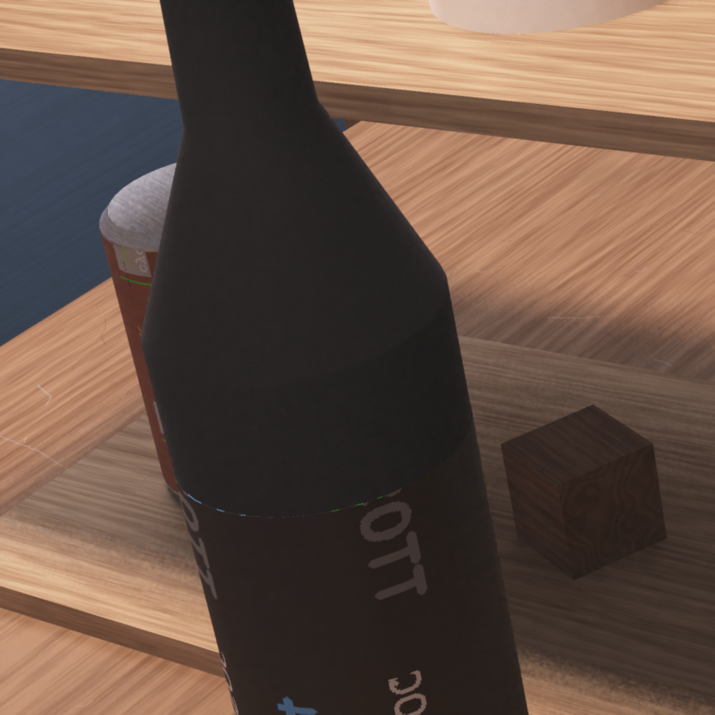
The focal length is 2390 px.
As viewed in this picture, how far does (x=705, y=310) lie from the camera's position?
946mm

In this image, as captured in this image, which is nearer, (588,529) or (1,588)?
(588,529)

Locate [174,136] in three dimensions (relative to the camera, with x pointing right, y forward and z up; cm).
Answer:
(-9.4, 122.8, 11.4)

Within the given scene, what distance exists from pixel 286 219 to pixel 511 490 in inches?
10.58

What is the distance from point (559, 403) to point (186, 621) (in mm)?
172

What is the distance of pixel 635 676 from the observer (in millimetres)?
720

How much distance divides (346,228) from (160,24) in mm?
164

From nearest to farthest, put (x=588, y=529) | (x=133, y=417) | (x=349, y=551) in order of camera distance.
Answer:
(x=349, y=551) → (x=588, y=529) → (x=133, y=417)

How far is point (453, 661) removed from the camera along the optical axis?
23.25 inches

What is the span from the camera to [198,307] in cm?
55.2

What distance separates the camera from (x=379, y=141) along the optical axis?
116.8 centimetres

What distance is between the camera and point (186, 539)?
2.762 ft

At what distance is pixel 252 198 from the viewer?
1.782 ft

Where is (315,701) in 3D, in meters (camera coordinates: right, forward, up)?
(-0.010, 0.588, -0.085)

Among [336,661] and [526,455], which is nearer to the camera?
[336,661]

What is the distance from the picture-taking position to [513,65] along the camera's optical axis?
607 millimetres

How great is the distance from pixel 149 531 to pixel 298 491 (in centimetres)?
30.0

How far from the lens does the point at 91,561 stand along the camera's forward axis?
0.840m

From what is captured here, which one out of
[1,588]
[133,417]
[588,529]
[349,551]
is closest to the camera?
[349,551]

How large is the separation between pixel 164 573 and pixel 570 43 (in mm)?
289

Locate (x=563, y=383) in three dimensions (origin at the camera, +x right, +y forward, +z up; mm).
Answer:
(77, 892, -10)

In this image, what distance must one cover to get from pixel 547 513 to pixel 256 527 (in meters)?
0.222

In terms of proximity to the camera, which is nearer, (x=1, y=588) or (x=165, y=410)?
(x=165, y=410)
